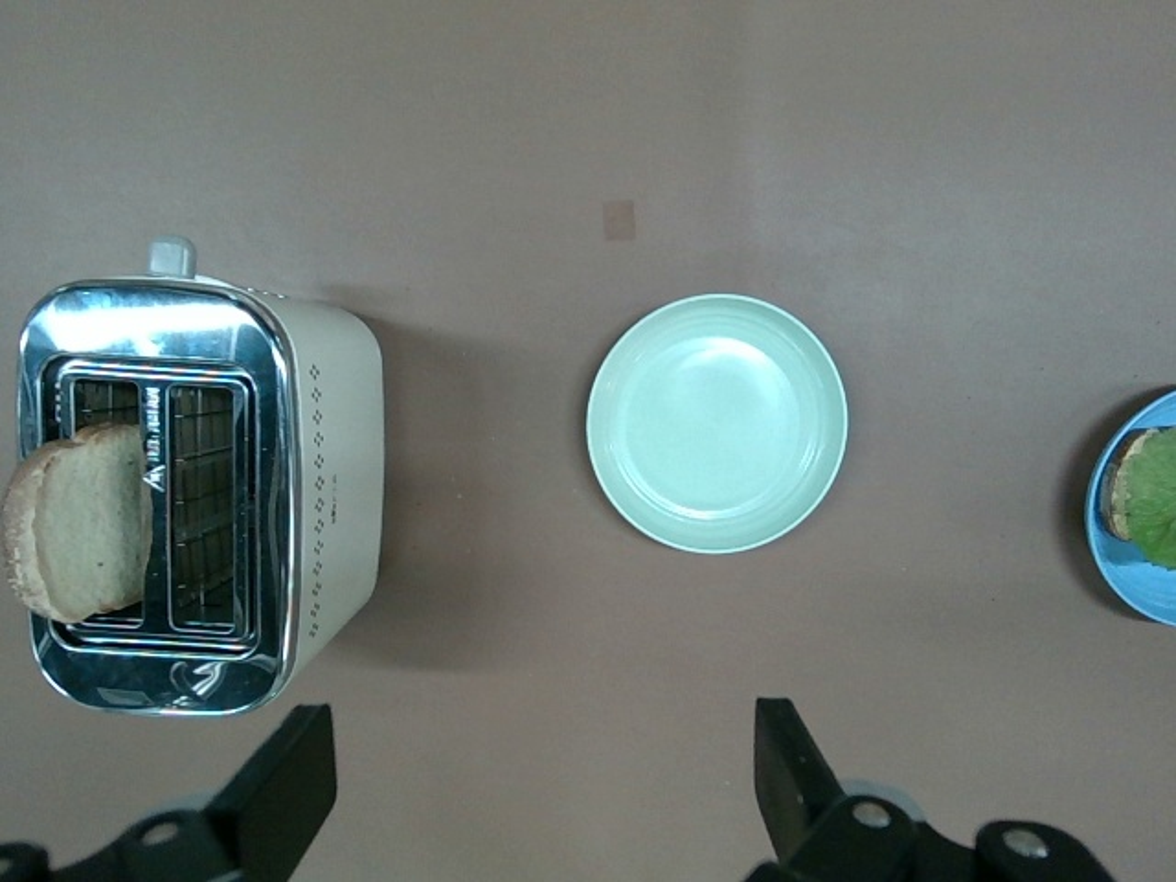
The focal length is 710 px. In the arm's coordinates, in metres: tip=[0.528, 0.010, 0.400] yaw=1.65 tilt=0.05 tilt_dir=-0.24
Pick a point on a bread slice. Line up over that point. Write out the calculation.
Bread slice: at (76, 515)
Going straight down, the gripper lands at: (589, 457)
Offset right in the image ≈ -0.267 m
Offset up in the image ≈ 0.003 m
Image right, in the arm's axes = (cos(yaw), sin(yaw)) = (cos(1.65), sin(1.65)) = (-0.079, 0.997)
Image up, in the arm's axes = (-sin(yaw), cos(yaw)) = (-0.997, -0.079)
Move = offset right × image right + offset up × image up = -0.267 × (-0.079, 0.997) + 0.003 × (-0.997, -0.079) = (0.018, -0.266) m
New position = tip + move = (0.528, 0.010) + (0.018, -0.266) = (0.546, -0.256) m
Distance to move = √(0.018² + (-0.266)²) = 0.267 m
Lined up before moving (within 0.02 m)? 0.267 ≥ 0.02, so no
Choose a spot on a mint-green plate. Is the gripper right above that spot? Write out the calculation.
Mint-green plate: at (717, 405)
Going straight down, the gripper lands at: (589, 457)
Offset right in the image ≈ 0.100 m
Offset up in the image ≈ 0.040 m
Image right, in the arm's axes = (cos(yaw), sin(yaw)) = (cos(1.65), sin(1.65)) = (-0.079, 0.997)
Image up, in the arm's axes = (-sin(yaw), cos(yaw)) = (-0.997, -0.079)
Move = offset right × image right + offset up × image up = 0.100 × (-0.079, 0.997) + 0.040 × (-0.997, -0.079) = (-0.048, 0.097) m
New position = tip + move = (0.528, 0.010) + (-0.048, 0.097) = (0.480, 0.107) m
Distance to move = √((-0.048)² + 0.097²) = 0.108 m
Lined up (within 0.02 m)? 0.108 ≥ 0.02, so no
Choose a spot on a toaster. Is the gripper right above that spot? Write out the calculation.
Toaster: at (250, 390)
Going straight down, the gripper lands at: (589, 457)
Offset right in the image ≈ -0.178 m
Offset up in the image ≈ 0.066 m
Image right, in the arm's axes = (cos(yaw), sin(yaw)) = (cos(1.65), sin(1.65)) = (-0.079, 0.997)
Image up, in the arm's axes = (-sin(yaw), cos(yaw)) = (-0.997, -0.079)
Move = offset right × image right + offset up × image up = -0.178 × (-0.079, 0.997) + 0.066 × (-0.997, -0.079) = (-0.052, -0.183) m
New position = tip + move = (0.528, 0.010) + (-0.052, -0.183) = (0.476, -0.173) m
Distance to move = √((-0.052)² + (-0.183)²) = 0.190 m
Lined up (within 0.02 m)? 0.190 ≥ 0.02, so no
